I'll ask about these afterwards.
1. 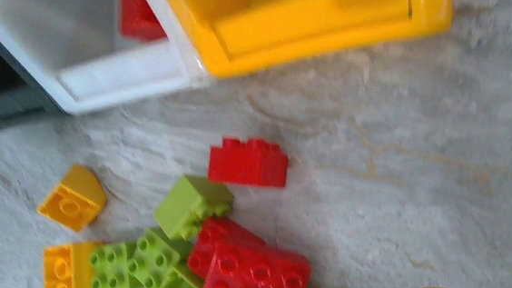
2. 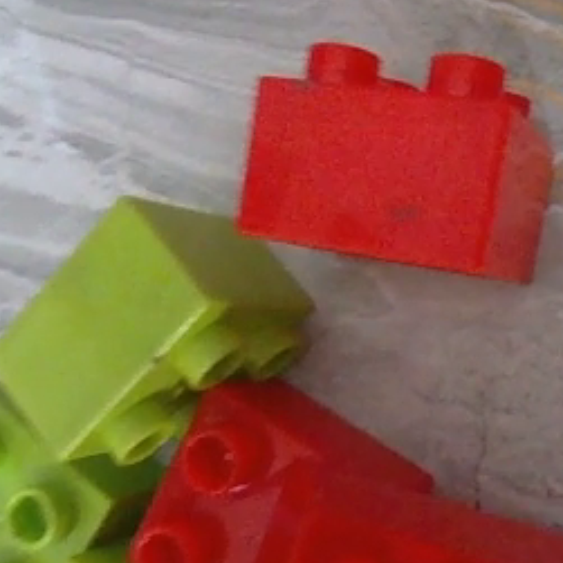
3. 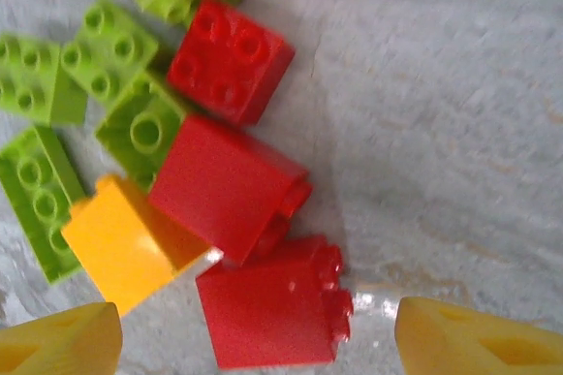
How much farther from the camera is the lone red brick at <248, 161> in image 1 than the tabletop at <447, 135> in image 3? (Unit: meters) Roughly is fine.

0.05 m

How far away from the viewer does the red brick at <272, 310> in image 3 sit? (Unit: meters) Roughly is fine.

0.11 m

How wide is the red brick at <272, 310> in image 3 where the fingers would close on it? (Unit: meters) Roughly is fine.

0.03 m

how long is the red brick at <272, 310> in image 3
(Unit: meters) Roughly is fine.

0.05 m

